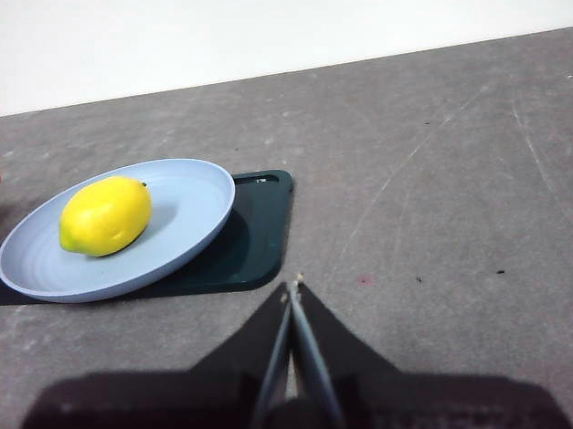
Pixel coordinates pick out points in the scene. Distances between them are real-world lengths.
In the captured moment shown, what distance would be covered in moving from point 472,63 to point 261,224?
1.435 feet

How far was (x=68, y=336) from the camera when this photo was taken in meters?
0.294

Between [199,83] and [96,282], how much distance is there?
497 millimetres

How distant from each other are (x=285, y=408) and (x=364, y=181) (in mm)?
301

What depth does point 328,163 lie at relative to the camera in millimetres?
429

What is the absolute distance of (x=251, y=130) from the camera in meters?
0.537

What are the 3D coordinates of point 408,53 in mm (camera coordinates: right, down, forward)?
(202, -267, 681)

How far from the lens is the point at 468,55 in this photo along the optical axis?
62.3 centimetres

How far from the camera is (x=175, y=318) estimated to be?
0.953 feet

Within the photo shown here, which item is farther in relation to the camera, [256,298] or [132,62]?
[132,62]

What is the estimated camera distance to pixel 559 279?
25.6cm

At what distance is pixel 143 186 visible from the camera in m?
0.354

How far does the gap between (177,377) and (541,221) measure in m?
0.317

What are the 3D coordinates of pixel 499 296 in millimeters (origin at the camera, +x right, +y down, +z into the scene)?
(132, 51, 255)

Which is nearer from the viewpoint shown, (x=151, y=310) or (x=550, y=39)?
(x=151, y=310)

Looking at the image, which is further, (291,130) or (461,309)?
(291,130)

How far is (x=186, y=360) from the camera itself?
0.852 ft

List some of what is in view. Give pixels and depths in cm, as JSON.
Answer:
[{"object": "lemon", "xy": [106, 215], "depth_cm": 32.2}, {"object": "plate", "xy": [194, 210], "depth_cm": 37.9}]
